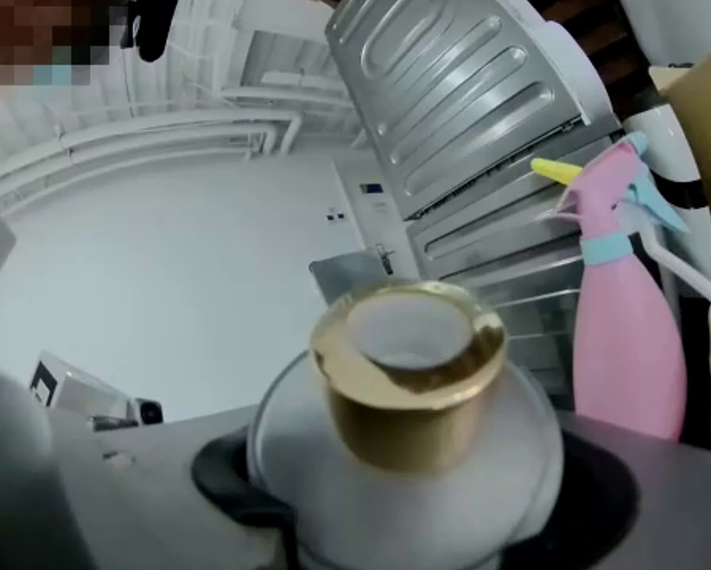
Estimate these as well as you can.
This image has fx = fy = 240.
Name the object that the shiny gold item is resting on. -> A round whitish lid or dish
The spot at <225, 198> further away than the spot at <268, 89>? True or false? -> True.
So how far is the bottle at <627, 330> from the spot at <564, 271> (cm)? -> 33 cm.
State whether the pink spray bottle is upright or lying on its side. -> The pink spray bottle is upright.
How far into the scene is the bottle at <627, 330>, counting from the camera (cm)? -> 8 cm.
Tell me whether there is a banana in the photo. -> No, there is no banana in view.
